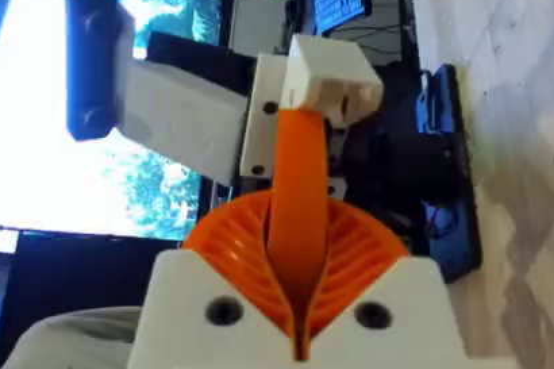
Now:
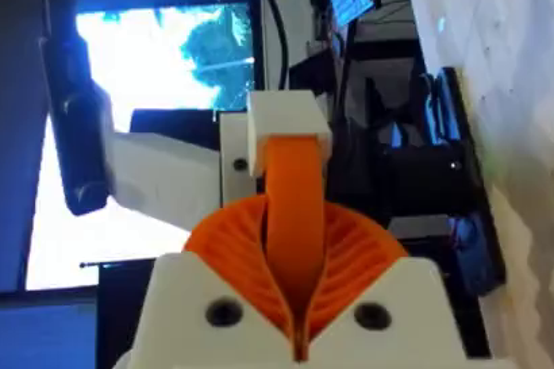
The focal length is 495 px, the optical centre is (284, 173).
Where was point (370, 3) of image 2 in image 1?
[361, 9]
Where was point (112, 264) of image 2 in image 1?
[35, 232]
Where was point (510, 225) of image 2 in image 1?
[493, 215]
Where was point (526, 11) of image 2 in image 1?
[550, 12]
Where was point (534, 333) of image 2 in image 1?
[505, 315]
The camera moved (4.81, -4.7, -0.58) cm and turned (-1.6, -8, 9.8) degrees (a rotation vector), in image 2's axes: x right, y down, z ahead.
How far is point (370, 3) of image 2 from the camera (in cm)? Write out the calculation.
In image 1: (361, 9)
Lens distortion: small
Without the rotation = (361, 9) rotated by (1.6, 8, -9.8) degrees = (403, -29)
Parallax in x = 403 - 370 = 33 px
Pixels from centre = 403 - 284 = 119 px
Depth = (focal length * move right - pixels from centre * move ahead) / parallax = (495 * 4.81 - 119 * (-0.58)) / 33 = (2380.95 - (-69.02)) / 33 = 2449.97 / 33 = 74.2 cm
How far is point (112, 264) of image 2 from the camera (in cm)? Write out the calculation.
In image 1: (35, 232)
Lens distortion: small
Without the rotation = (35, 232) rotated by (1.6, 8, -9.8) degrees = (128, 249)
Parallax in x = 128 - 112 = 16 px
Pixels from centre = 128 - 284 = -156 px
Depth = (focal length * move right - pixels from centre * move ahead) / parallax = (495 * 4.81 - (-156) * (-0.58)) / 16 = (2380.95 - 90.48) / 16 = 2290.47 / 16 = 143.2 cm
